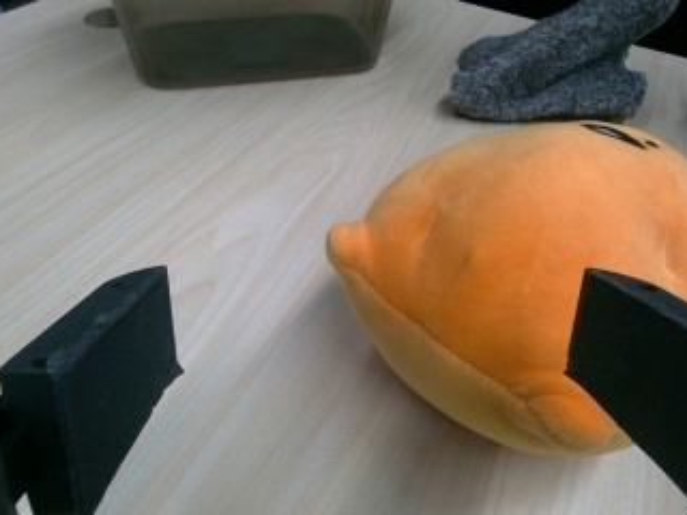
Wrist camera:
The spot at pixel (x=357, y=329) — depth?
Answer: 8.8 inches
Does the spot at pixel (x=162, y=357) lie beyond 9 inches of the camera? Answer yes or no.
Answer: No
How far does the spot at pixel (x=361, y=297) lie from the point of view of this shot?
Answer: 6.5 inches
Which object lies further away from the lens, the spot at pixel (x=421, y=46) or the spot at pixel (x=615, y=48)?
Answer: The spot at pixel (x=421, y=46)
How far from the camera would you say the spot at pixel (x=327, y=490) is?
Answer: 6.9 inches
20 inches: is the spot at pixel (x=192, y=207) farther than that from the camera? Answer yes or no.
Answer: No
